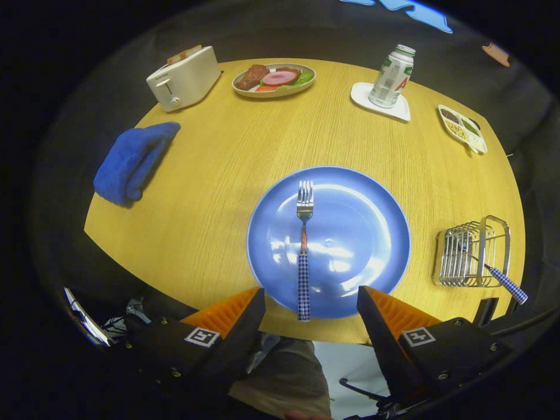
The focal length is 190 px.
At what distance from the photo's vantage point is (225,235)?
0.838 ft

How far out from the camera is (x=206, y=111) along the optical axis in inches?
13.87

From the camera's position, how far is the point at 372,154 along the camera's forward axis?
0.273 m

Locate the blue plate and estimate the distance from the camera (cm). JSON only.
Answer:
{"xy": [363, 233], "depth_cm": 22.8}

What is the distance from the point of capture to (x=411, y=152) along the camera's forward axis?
0.880 feet

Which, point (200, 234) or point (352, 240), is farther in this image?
point (200, 234)

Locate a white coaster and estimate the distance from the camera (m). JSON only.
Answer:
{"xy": [396, 111], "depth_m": 0.304}

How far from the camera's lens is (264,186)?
0.272 metres

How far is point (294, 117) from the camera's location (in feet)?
1.034

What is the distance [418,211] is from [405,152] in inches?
4.98

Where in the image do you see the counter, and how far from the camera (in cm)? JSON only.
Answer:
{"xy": [217, 175], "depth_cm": 28.8}

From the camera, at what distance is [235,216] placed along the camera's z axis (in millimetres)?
262

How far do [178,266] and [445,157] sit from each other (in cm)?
52.5

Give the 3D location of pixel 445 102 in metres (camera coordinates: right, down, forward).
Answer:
(0.478, -0.400, 0.320)

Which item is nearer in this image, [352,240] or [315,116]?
[352,240]

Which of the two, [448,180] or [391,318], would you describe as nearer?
[391,318]

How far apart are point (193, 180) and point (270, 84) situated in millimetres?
292

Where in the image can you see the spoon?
(506, 283)

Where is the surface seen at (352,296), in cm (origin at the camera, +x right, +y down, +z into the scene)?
(8.3, 11.9, 19.6)

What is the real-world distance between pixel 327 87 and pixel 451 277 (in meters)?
0.489

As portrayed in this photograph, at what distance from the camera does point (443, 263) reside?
182 mm
